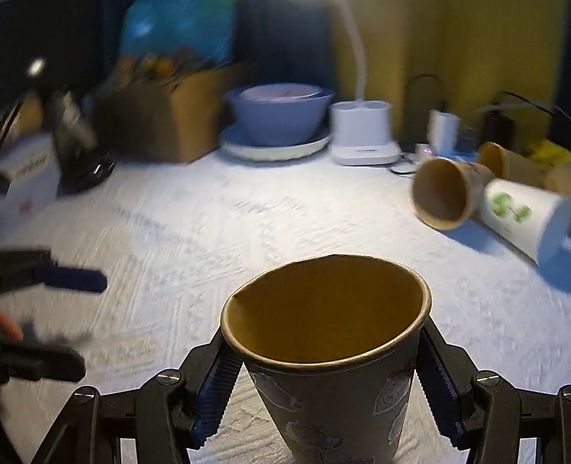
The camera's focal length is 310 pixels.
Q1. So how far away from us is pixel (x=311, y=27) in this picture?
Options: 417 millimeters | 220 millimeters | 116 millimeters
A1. 417 millimeters

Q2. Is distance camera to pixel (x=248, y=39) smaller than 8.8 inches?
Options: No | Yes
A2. No

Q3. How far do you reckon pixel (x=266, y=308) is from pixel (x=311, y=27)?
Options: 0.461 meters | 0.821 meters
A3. 0.461 meters

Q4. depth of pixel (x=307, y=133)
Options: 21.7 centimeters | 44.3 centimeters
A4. 44.3 centimeters

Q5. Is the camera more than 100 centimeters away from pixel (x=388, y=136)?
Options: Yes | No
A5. No

